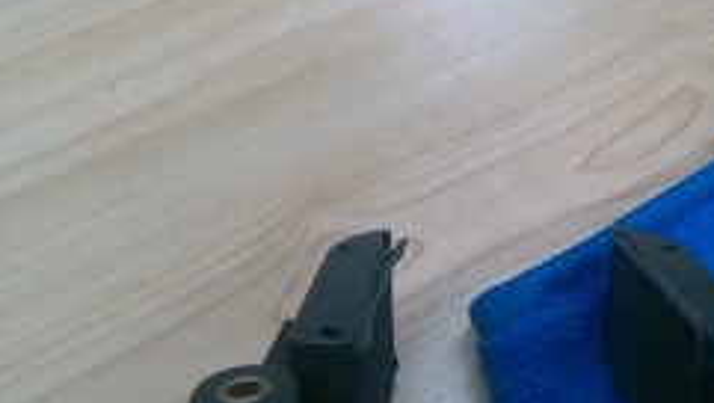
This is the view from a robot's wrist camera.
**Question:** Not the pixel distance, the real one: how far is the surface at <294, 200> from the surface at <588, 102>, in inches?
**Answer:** ~2.7 inches

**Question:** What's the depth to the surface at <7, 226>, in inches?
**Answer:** ~5.3 inches

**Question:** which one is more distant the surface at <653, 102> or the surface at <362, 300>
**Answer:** The surface at <653, 102>

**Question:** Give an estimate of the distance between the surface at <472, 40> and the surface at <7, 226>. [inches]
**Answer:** ~4.2 inches

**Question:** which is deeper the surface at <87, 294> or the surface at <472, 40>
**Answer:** The surface at <472, 40>

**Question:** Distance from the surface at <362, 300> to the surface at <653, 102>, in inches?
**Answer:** ~3.7 inches

